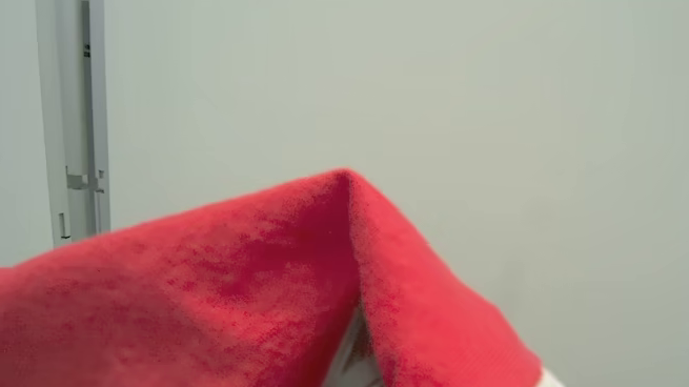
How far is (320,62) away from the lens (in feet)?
2.147

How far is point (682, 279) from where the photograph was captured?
54.1cm

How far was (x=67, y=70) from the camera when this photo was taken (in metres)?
0.708

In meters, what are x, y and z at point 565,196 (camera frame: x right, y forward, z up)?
(0.253, 0.577, -0.003)

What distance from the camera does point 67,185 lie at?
2.368ft

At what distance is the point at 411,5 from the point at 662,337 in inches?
18.82

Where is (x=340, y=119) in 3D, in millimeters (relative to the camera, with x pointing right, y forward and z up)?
(-4, 657, 90)

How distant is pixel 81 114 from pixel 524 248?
61.8 centimetres

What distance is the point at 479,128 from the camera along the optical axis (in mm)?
600

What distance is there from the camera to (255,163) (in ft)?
2.329

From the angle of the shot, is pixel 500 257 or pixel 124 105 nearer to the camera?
pixel 500 257

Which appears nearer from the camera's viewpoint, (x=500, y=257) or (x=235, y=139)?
(x=500, y=257)

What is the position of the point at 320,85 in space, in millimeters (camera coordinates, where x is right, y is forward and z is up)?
(-28, 660, 132)

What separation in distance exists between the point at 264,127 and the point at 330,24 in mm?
155

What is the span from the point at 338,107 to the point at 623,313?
42.2 cm

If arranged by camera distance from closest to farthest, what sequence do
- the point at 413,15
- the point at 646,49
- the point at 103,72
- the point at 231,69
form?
the point at 646,49
the point at 413,15
the point at 231,69
the point at 103,72

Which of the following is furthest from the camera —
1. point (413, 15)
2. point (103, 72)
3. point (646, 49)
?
point (103, 72)

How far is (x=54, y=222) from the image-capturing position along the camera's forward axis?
0.689m

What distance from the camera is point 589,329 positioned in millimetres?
583

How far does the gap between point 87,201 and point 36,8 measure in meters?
0.270

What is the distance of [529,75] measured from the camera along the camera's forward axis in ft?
1.882

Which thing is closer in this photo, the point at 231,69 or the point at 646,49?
the point at 646,49

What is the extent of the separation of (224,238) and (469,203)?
0.538 meters
